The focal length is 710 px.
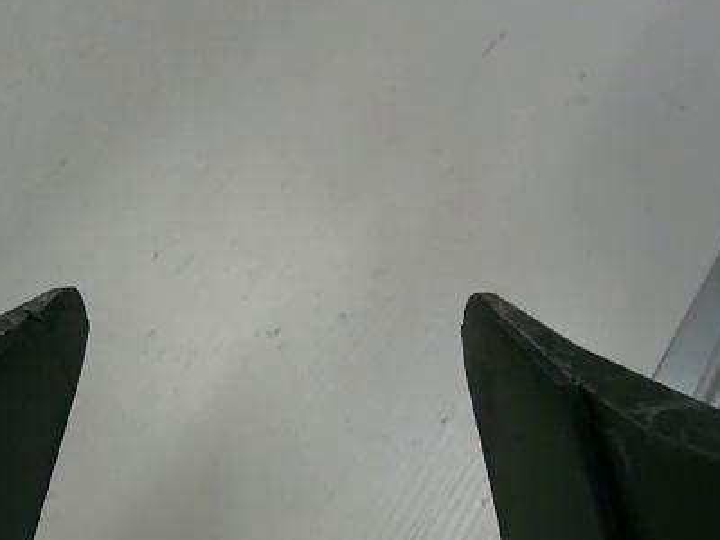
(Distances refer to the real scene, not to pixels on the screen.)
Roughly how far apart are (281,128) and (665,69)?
21.8 cm

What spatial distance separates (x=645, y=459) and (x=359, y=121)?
31.1cm

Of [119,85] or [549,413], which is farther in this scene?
[119,85]

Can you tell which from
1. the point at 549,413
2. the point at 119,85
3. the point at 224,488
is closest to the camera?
the point at 549,413

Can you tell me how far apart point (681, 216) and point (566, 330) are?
3.58 inches

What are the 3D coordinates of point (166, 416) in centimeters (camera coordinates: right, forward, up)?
(-8.7, 31.4, -6.6)

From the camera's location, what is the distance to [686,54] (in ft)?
1.337

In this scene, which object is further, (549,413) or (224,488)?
(224,488)

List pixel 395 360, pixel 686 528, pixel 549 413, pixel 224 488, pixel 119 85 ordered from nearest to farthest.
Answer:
pixel 686 528, pixel 549 413, pixel 224 488, pixel 395 360, pixel 119 85

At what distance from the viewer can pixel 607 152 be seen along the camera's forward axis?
1.255 ft

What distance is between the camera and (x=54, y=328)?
0.129 m

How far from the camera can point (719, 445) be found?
0.239 ft

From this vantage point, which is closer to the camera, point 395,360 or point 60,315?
point 60,315

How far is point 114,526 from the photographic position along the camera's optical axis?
29.8 cm

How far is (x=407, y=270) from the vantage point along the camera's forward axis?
34.9 cm

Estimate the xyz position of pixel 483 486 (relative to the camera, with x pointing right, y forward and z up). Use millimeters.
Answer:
(54, 324, -96)

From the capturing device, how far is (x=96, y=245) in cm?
33.2

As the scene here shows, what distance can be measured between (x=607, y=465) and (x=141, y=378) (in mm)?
266

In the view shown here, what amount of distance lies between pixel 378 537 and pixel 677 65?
30.0 cm

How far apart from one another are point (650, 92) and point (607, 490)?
360 mm

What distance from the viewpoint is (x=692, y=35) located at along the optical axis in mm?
412

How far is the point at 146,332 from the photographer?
12.73 inches

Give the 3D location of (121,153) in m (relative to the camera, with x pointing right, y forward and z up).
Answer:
(-0.121, 0.347, 0.059)
